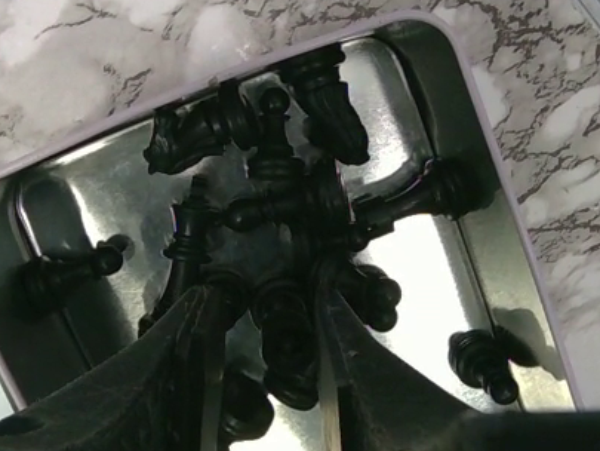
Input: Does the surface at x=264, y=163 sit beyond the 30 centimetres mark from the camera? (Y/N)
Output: N.
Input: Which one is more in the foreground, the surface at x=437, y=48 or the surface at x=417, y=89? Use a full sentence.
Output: Measured from the camera, the closer of the surface at x=437, y=48 and the surface at x=417, y=89 is the surface at x=437, y=48.
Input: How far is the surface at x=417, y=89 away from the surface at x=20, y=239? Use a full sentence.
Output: Measured in 3D, the distance from the surface at x=417, y=89 to the surface at x=20, y=239 is 11.6 centimetres.
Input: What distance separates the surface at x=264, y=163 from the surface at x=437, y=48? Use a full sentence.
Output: The surface at x=437, y=48 lies at a distance from the surface at x=264, y=163 of about 5.1 centimetres.
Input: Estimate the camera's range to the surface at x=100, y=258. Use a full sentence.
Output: The camera depth at the surface at x=100, y=258 is 17.0 centimetres.
